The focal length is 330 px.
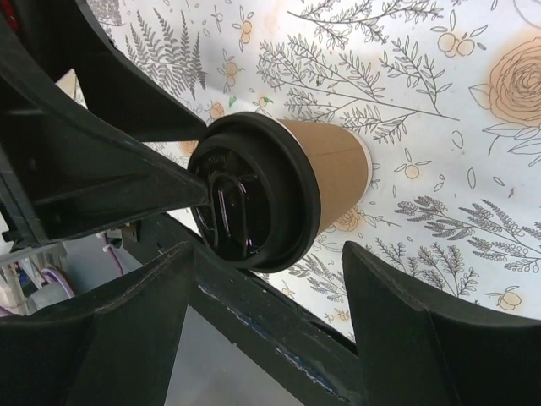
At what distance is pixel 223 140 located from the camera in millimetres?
161

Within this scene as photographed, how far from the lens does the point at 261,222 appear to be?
0.160 m

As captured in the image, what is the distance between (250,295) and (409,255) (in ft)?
0.648

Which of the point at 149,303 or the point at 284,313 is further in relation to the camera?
the point at 284,313

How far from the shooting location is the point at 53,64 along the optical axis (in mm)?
182

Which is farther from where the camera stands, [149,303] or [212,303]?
[212,303]

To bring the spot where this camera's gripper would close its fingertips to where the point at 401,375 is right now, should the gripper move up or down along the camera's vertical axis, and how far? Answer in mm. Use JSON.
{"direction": "down", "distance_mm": 24}

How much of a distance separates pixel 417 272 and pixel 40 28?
27.4 centimetres

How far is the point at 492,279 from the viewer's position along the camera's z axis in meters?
0.208

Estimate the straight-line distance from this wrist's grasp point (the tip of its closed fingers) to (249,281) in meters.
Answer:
0.232

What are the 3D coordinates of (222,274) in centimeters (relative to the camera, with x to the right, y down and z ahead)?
(-5.8, 8.1, 40.0)

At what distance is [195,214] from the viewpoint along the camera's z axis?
19.1 cm

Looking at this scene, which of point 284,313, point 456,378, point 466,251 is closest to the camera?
point 456,378

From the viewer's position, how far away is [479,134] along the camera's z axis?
18.7cm

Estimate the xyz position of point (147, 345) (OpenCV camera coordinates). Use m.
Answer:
(-0.035, 0.040, 0.094)

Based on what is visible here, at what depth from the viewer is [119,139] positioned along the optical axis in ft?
0.484

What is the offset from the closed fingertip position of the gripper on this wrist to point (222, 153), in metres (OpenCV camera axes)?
(-0.023, -0.046, 0.016)

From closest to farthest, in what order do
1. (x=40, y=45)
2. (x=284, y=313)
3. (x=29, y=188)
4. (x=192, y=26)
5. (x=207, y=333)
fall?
(x=29, y=188), (x=40, y=45), (x=192, y=26), (x=284, y=313), (x=207, y=333)

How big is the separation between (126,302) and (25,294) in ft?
5.029

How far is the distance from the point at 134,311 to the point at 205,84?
10.56 inches

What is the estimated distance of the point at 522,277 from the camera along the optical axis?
197mm

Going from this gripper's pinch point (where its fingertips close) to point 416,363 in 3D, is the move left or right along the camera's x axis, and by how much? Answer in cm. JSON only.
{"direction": "right", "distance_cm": 3.4}

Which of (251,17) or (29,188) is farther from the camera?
(251,17)

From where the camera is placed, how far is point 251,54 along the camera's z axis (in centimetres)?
26.8

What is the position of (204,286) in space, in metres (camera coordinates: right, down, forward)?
(-0.086, 0.104, 0.432)

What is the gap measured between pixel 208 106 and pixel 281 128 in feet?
0.599

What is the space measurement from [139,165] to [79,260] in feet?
2.311
